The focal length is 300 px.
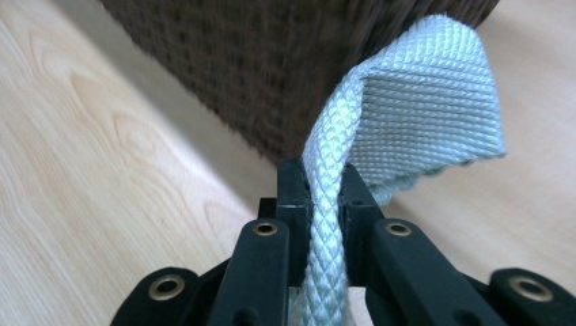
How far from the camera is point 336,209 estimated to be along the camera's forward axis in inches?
3.26

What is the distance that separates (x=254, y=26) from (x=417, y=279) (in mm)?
103

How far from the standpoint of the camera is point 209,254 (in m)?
0.16

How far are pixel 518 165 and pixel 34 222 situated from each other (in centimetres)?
30.3

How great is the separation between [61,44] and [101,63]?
44mm

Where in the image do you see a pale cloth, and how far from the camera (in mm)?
(408, 116), 104 mm

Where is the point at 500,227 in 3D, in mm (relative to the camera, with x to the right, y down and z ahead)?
(126, 38, 174)

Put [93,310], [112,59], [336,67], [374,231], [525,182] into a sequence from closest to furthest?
[374,231] → [336,67] → [93,310] → [525,182] → [112,59]

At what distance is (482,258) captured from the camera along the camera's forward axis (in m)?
0.17

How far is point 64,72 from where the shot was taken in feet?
0.74

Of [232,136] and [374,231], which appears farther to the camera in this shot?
[232,136]

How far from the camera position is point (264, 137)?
0.17 metres

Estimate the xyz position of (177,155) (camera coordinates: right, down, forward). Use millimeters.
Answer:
(-72, -5, 193)

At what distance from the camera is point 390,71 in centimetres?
9.2

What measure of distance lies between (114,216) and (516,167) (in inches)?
10.05

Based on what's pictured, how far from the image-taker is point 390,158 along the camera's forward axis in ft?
0.41

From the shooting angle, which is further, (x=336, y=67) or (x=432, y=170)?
(x=432, y=170)

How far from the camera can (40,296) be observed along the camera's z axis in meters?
0.15
